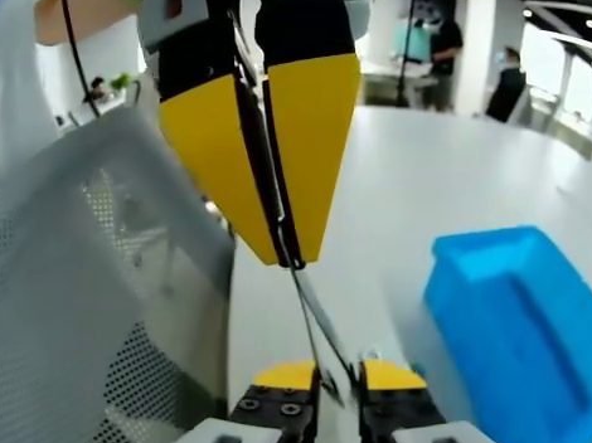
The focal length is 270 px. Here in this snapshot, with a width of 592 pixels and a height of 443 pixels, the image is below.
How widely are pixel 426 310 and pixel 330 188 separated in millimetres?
162

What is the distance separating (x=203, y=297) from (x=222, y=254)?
47 millimetres

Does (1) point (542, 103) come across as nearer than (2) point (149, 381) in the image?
No

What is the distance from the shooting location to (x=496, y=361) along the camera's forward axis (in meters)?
0.10

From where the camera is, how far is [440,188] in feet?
1.04

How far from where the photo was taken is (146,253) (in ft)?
0.58

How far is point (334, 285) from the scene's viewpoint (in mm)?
201

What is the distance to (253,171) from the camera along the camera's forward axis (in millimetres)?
63

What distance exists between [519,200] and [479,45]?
3.78 meters

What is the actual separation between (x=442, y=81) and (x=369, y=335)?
2.53 m

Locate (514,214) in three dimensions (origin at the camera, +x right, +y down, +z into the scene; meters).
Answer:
(0.284, -0.012, 0.266)

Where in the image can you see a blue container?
(524,336)

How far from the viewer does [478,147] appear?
1.490 ft

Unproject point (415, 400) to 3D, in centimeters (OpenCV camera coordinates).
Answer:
(3.6, 5.8, 6.6)

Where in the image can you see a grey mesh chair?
(72, 286)

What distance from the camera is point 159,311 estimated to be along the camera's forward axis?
17.2 centimetres

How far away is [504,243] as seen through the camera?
0.17 meters

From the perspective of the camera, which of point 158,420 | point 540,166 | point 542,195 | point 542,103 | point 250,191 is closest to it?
point 250,191

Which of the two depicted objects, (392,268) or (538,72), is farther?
(538,72)
